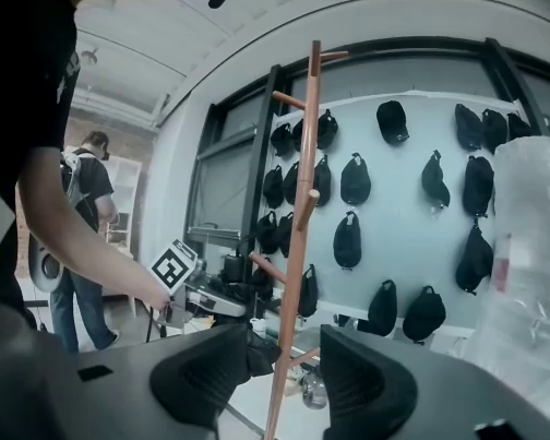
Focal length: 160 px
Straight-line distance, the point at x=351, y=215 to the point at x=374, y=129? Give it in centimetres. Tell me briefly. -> About 50.5 cm apart.
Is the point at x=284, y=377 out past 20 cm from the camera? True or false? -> true
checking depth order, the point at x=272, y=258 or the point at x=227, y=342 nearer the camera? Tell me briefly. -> Going with the point at x=227, y=342.
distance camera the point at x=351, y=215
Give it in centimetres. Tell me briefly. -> Approximately 76.9 cm.
